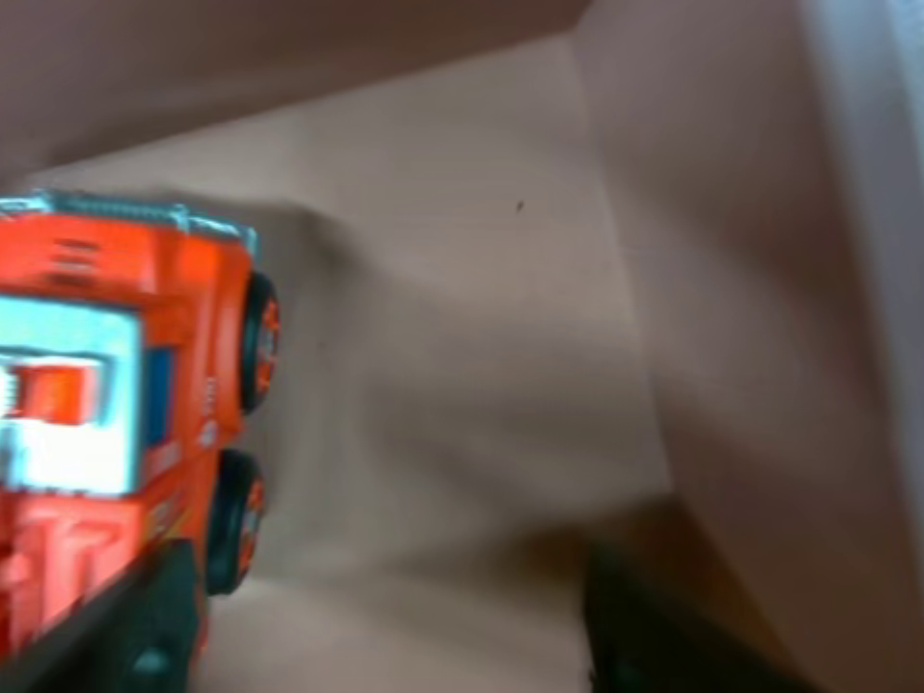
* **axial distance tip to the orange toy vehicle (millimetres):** 9
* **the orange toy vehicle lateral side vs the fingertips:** left
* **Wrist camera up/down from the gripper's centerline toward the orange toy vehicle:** up
